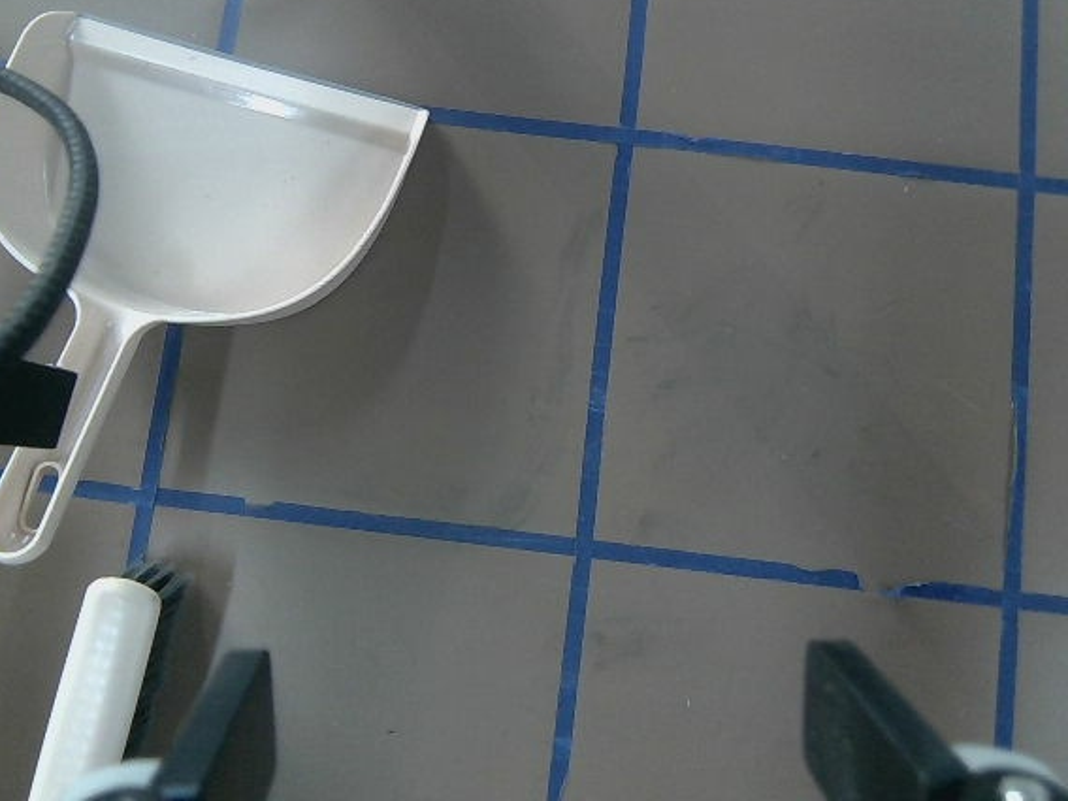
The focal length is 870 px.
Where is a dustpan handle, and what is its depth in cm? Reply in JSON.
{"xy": [108, 334], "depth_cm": 45.7}
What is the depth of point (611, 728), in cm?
47.0
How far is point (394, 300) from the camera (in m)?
0.498
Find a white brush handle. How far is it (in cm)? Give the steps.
Position in the image: (119, 613)
Opposite edges: (59, 684), (135, 705)
Size in pixels = √((135 - 59)² + (705 - 684)²) = 79 px
Actual size ≈ 3.8 cm
Depth = focal length × actual size / size in pixels = 870 × 3.8 / 79 = 41.8 cm
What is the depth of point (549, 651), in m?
0.475
